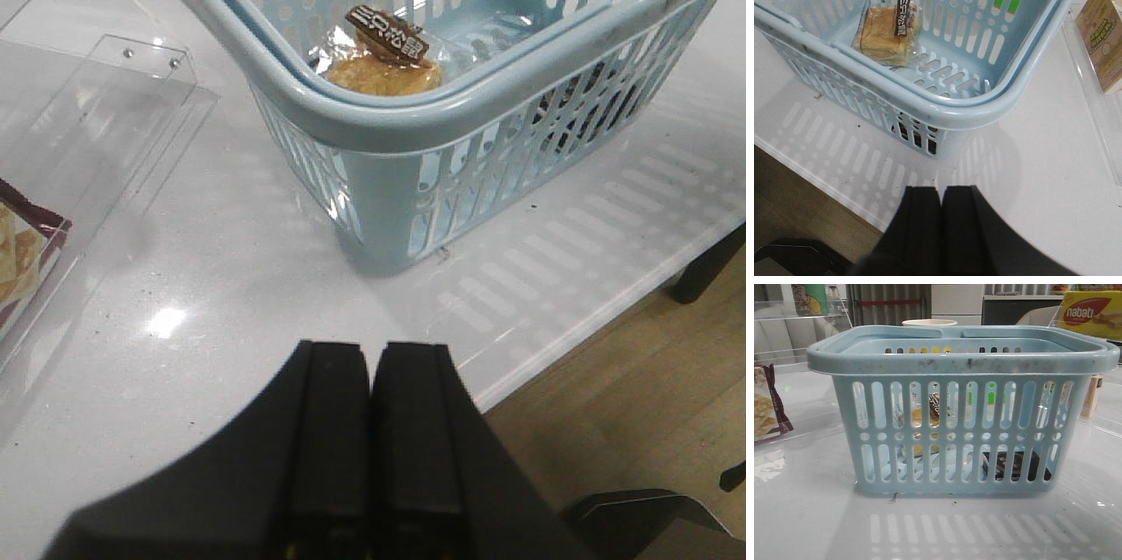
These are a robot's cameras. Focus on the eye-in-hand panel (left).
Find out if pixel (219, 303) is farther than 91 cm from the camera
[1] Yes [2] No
[2] No
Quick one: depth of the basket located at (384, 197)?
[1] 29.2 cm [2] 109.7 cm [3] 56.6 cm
[1] 29.2 cm
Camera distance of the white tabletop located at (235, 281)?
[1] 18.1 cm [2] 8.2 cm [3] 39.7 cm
[3] 39.7 cm
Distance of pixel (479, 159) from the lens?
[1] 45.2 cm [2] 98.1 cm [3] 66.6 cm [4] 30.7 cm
[4] 30.7 cm
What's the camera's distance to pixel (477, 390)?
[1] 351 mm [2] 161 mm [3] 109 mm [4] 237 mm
[1] 351 mm
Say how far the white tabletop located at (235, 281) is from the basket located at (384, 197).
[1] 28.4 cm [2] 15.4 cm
[2] 15.4 cm
